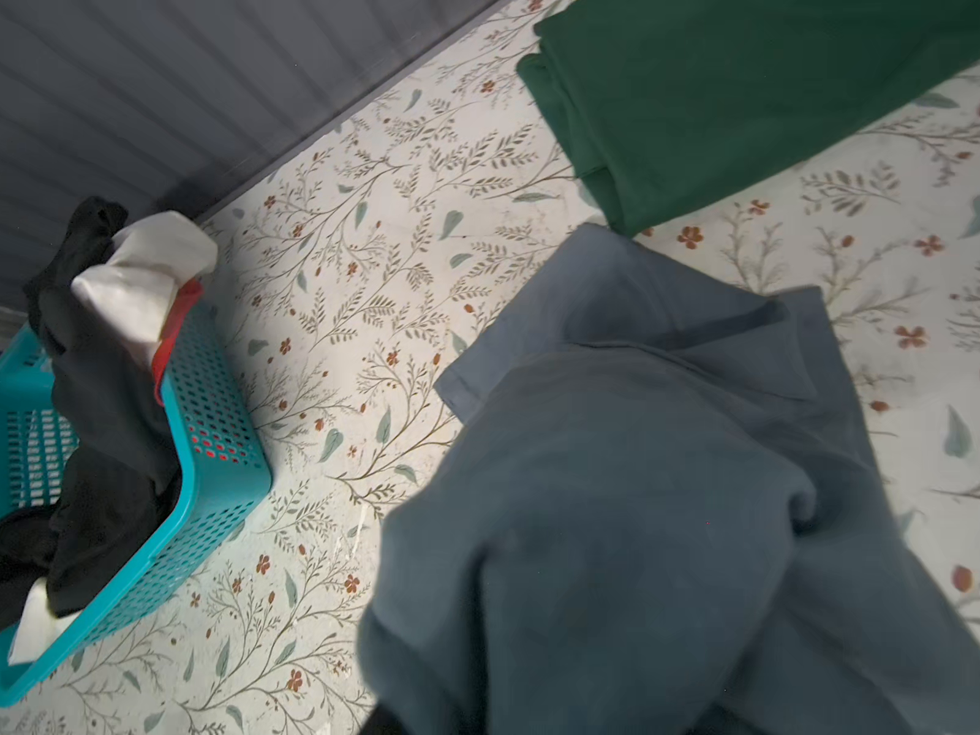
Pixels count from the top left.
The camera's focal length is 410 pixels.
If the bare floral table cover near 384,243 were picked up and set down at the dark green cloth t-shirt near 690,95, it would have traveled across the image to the right.
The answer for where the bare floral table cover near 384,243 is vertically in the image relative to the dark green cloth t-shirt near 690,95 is down.
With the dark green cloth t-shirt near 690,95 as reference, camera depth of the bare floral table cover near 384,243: farther.
